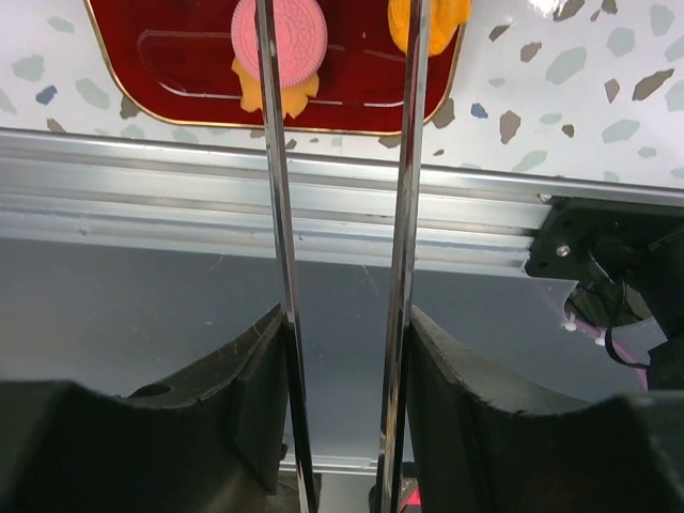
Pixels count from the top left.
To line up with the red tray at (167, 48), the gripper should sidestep left.
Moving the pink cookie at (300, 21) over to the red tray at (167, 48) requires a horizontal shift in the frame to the left.
